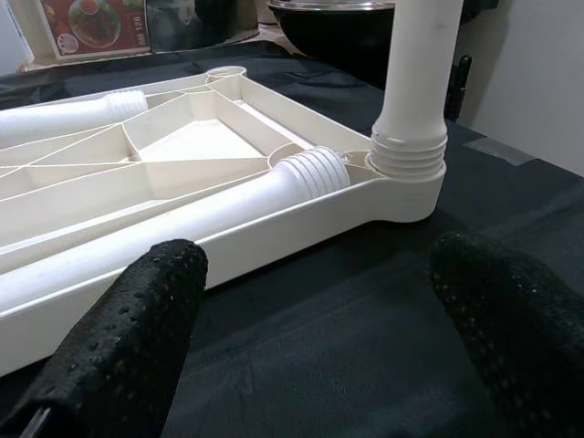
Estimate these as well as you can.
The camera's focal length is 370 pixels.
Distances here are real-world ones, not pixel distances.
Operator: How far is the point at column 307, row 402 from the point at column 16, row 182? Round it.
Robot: 25 cm.
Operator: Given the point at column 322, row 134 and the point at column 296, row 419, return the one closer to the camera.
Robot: The point at column 296, row 419.
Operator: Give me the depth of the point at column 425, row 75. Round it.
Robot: 22 cm.
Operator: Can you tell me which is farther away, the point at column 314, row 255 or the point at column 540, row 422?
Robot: The point at column 314, row 255.
